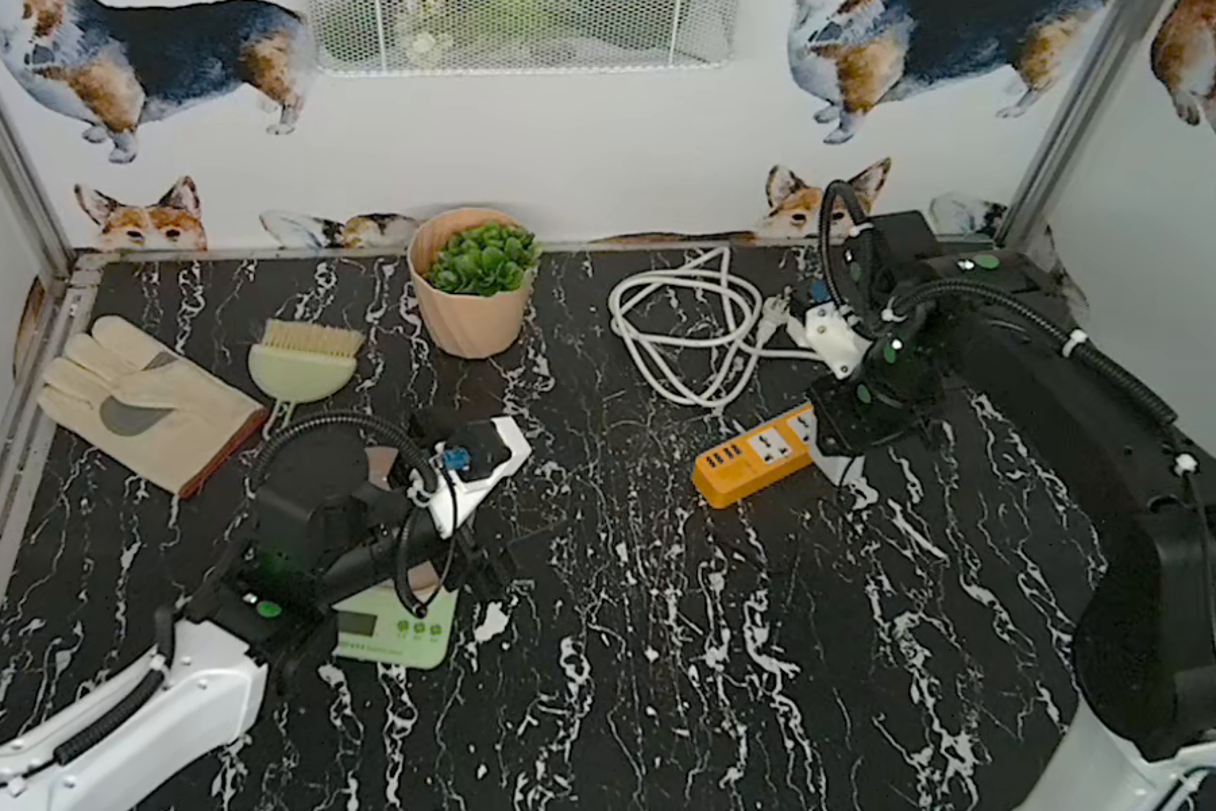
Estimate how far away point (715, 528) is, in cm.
99.2
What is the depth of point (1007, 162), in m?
1.197
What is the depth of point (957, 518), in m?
1.003
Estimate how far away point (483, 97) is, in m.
1.117
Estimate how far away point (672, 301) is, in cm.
119.3
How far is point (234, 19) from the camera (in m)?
1.026
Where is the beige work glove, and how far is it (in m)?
(170, 421), 1.079 m
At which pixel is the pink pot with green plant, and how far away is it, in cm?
(471, 266), 104.4 cm
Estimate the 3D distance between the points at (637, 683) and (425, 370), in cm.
41.4
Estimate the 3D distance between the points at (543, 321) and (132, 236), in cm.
52.7
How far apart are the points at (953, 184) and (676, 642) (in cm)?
68.5
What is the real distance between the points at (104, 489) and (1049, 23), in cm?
109.5
